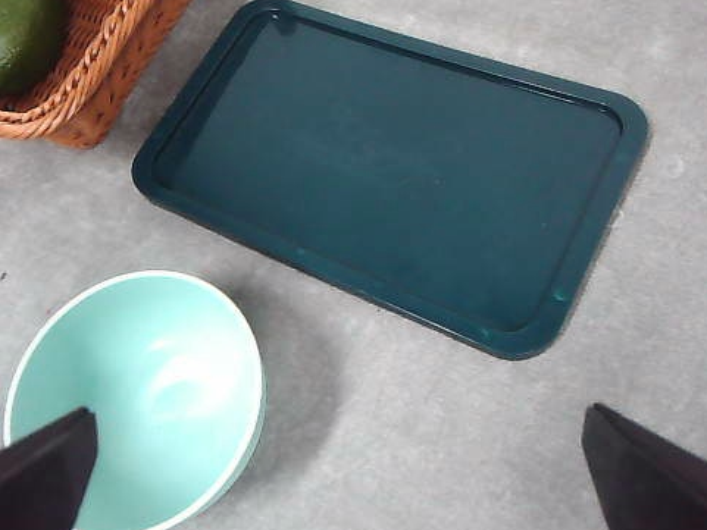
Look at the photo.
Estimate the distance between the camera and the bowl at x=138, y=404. 0.342 m
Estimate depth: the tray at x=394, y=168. 0.376 m
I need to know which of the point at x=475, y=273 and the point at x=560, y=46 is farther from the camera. the point at x=560, y=46
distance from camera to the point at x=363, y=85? 0.404 m
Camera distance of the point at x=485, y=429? 0.313 m
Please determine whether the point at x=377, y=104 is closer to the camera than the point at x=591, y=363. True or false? false
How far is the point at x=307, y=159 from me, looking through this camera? 0.389 m
